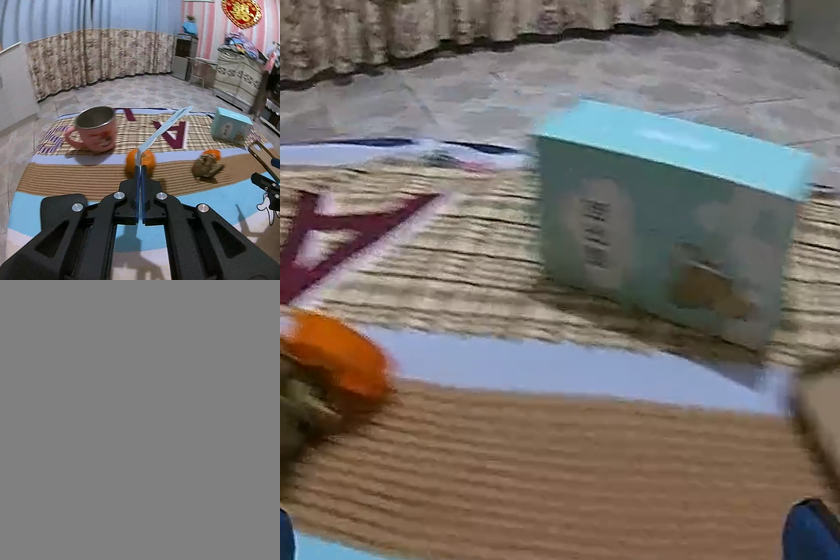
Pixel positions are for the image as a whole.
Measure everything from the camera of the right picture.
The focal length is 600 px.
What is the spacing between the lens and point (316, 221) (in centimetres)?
30.8

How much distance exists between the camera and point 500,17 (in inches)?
87.71

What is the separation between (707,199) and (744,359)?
0.064m

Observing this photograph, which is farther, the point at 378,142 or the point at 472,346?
the point at 378,142

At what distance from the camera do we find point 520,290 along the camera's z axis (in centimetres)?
25.8

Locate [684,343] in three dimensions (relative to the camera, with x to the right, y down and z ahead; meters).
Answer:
(0.049, 0.025, 0.231)

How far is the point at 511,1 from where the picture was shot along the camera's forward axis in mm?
2211

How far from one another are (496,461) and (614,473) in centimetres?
3.8

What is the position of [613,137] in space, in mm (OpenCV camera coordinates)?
(20, -55, 225)

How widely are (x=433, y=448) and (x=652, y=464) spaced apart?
0.237 feet

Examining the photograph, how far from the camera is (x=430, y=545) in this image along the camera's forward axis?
160 mm

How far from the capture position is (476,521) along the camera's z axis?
0.549 ft

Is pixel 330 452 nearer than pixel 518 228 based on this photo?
Yes

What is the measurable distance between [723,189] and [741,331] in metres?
0.058

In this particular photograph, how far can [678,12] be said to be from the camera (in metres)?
2.486

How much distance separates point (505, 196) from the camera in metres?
0.318

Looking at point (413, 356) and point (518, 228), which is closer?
point (413, 356)
